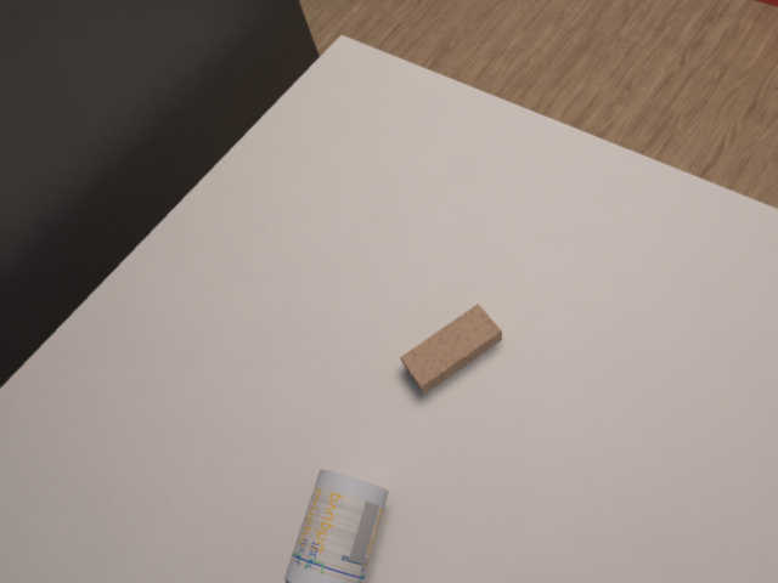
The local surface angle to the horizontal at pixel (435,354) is 0°.
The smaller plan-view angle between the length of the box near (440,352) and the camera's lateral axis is 33°.
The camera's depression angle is 61°.
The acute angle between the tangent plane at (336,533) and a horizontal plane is 13°.
